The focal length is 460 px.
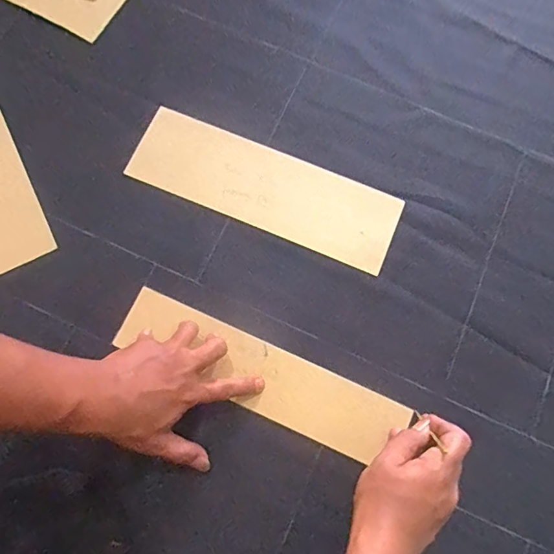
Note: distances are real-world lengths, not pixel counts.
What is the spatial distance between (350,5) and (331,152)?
0.205 metres

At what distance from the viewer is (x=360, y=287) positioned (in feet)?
1.698

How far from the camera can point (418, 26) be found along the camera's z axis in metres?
0.605

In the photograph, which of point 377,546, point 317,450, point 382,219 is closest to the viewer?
point 377,546

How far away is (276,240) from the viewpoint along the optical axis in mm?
527

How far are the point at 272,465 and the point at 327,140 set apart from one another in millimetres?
378

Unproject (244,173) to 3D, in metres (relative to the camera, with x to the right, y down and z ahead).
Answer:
(-0.037, -0.121, 0.540)

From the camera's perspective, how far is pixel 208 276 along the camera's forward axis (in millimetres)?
520

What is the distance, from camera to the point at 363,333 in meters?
0.509

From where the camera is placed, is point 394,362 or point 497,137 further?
point 497,137

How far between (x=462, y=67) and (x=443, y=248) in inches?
9.80

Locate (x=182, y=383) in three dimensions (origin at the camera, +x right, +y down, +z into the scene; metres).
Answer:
(-0.086, 0.096, 0.418)

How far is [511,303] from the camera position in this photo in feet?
1.689

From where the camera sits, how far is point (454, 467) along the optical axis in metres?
0.382

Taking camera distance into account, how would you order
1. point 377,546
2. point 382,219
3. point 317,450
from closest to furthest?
point 377,546, point 317,450, point 382,219

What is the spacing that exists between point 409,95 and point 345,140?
0.101 meters

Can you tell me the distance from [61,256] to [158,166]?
0.149m

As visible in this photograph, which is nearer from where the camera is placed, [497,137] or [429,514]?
[429,514]

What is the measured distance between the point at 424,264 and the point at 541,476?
246 millimetres

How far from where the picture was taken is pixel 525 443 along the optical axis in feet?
1.574

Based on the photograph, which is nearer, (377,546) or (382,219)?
(377,546)

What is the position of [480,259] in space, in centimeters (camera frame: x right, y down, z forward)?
(23.0, -1.9, 52.1)

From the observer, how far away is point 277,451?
478mm
